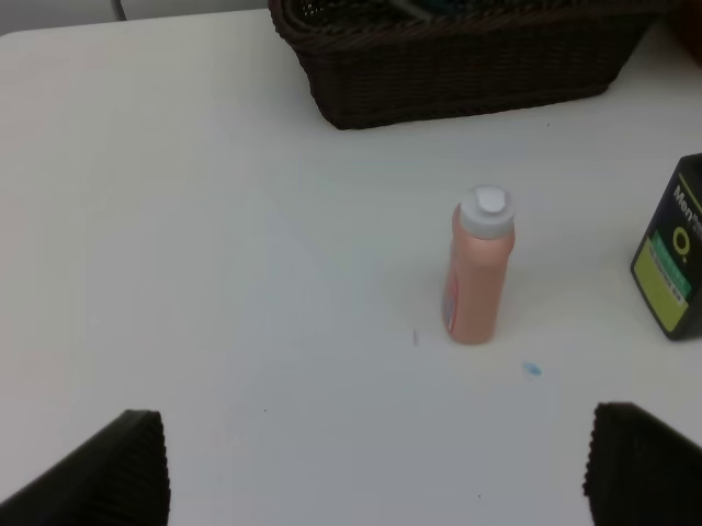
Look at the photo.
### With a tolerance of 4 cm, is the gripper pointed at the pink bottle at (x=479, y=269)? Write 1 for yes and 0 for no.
0

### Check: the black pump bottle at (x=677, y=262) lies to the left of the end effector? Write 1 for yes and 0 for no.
0

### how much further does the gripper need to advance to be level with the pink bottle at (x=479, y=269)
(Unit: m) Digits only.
0.226

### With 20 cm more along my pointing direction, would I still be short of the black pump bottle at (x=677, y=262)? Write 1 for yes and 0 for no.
1

